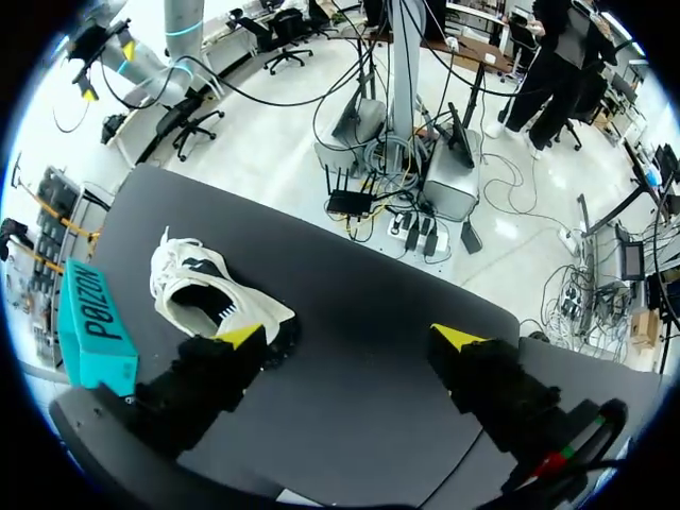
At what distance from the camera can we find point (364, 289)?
0.277 meters

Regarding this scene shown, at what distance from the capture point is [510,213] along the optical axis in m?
1.061

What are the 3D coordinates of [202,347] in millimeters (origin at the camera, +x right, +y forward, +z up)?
(-49, 61, -34)

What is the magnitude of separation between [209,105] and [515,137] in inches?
133.10

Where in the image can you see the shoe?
(214, 303)

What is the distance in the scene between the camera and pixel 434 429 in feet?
0.649

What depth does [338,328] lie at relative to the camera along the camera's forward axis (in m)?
0.264

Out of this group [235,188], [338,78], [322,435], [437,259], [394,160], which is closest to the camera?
[322,435]

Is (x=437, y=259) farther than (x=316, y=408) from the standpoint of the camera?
Yes

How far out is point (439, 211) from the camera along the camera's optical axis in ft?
3.170

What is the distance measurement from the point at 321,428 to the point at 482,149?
1719mm

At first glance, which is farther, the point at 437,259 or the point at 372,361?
the point at 437,259

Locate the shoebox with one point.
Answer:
(95,329)

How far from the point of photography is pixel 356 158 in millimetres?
974

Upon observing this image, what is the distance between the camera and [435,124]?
2.874 ft

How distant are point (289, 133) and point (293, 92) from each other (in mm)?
668

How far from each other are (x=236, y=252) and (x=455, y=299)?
32.2 cm

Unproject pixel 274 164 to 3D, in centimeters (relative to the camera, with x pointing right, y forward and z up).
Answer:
(-48.5, 142.3, 59.7)

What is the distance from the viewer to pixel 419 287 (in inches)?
10.56
